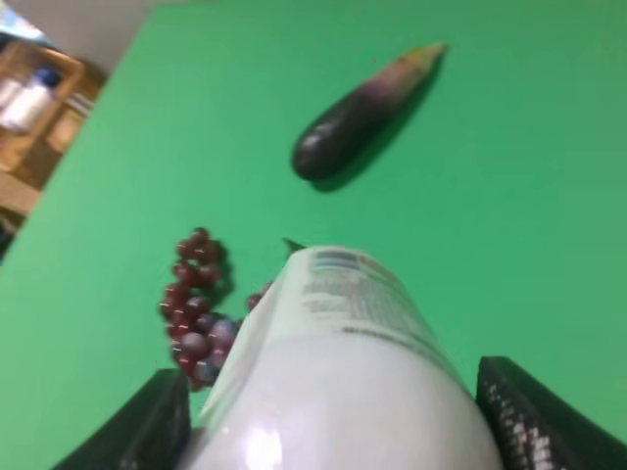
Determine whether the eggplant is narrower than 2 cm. no
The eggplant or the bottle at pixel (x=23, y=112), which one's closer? the eggplant
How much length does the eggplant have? 17.2 cm
